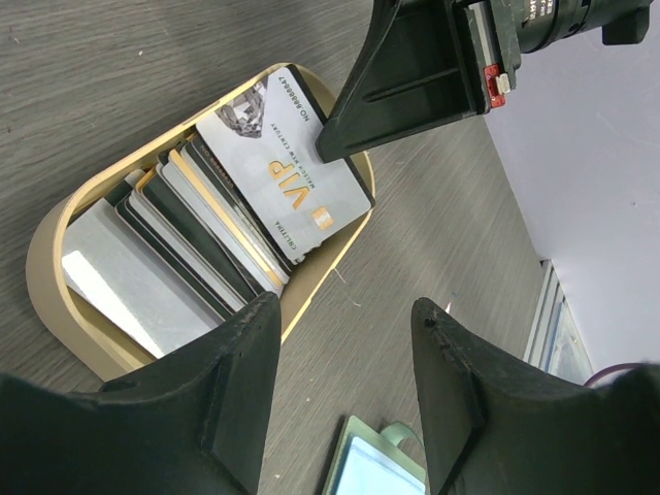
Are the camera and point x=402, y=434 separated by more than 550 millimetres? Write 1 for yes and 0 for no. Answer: 0
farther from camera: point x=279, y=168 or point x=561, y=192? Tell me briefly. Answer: Point x=561, y=192.
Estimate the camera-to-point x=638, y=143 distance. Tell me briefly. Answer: I'd say 521 millimetres.
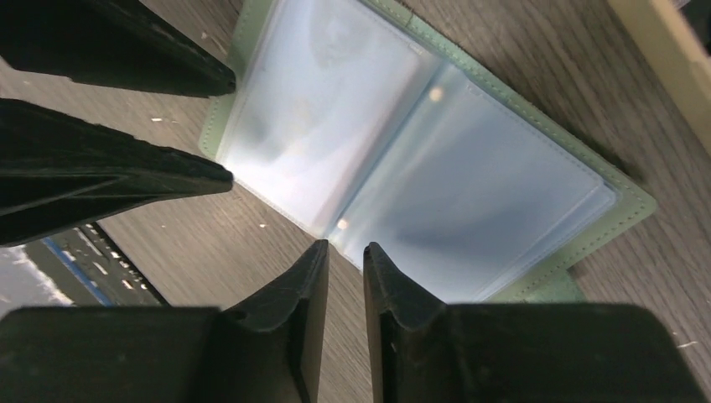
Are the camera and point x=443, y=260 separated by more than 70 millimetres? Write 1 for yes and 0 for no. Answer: 1
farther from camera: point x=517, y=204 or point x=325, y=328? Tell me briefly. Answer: Point x=325, y=328.
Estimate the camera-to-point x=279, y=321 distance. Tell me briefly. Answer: I'd say 69 millimetres.
